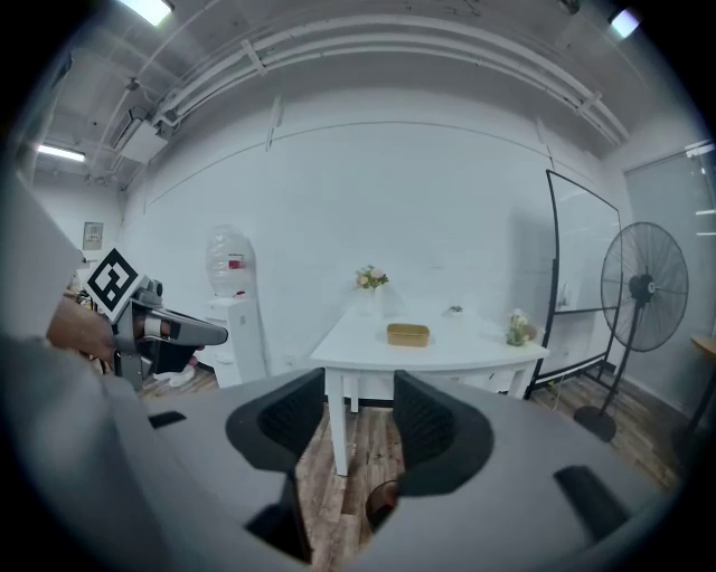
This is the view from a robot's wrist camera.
Depth check: which is nearer the camera, the flower vase near (371, 280) or point (284, 343)?
=> The nearer one is the flower vase near (371, 280).
What's the depth to point (356, 394) in millimetres?
=> Its depth is about 1058 mm.
Could you estimate how far point (379, 173) is from the camera in millimetres?
=> 998 mm.
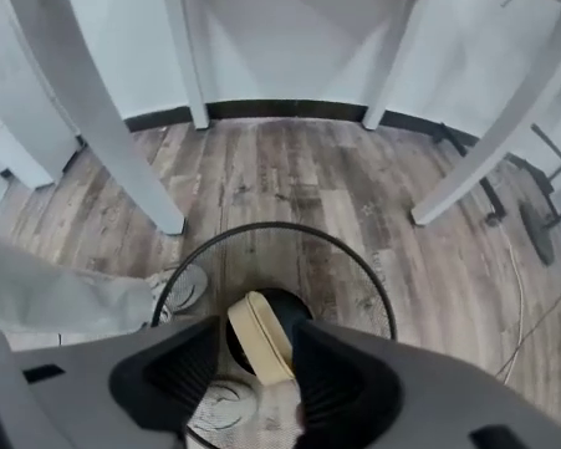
Depth check: which is nearer the camera, point (371, 121) or point (428, 230)?
=> The nearer one is point (428, 230).
What's the depth to point (190, 137) in millimetres?
=> Its depth is about 676 mm.
Could you estimate how far point (330, 193) is from the camera in millimetres?
=> 578 mm.
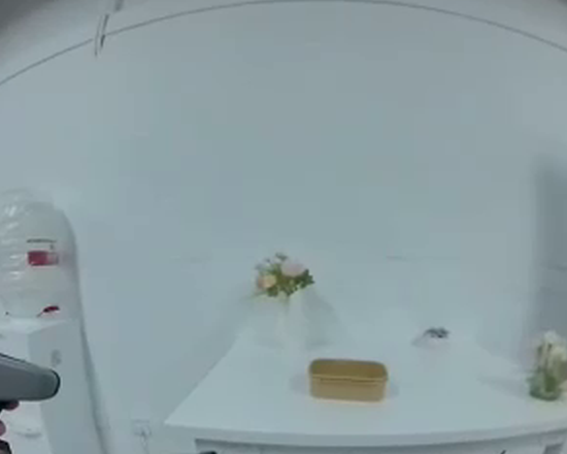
What's the depth to point (156, 111) in millimetres?
=> Its depth is about 1140 mm.
Could you estimate how far point (171, 196) is from the camera in millimetres?
=> 1080 mm.
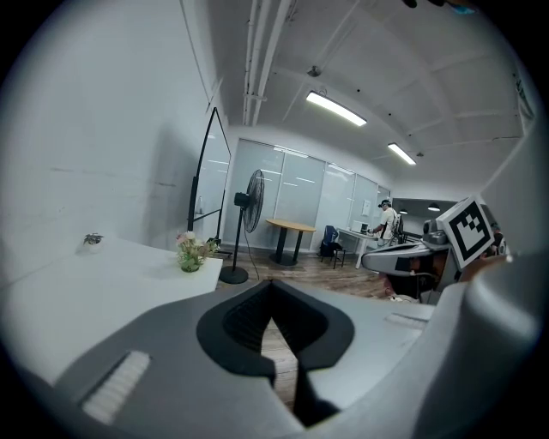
What's the depth to point (341, 204) in millimetres?
=> Its depth is about 3297 mm.
Could you estimate how far the person near (387, 220) is from the camera in millimetres?
=> 2219 mm.
